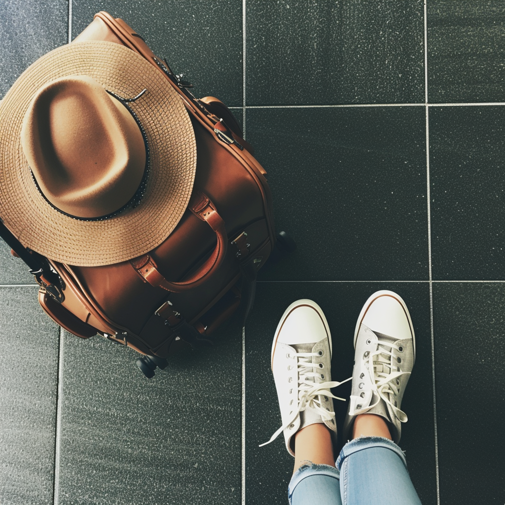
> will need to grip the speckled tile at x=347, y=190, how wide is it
0.356 m
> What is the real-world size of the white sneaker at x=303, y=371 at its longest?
0.274 m
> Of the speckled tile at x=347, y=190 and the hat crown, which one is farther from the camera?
the speckled tile
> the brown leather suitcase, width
0.395 m
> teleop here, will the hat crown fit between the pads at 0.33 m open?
yes
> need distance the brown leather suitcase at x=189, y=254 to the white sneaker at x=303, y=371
0.338 m
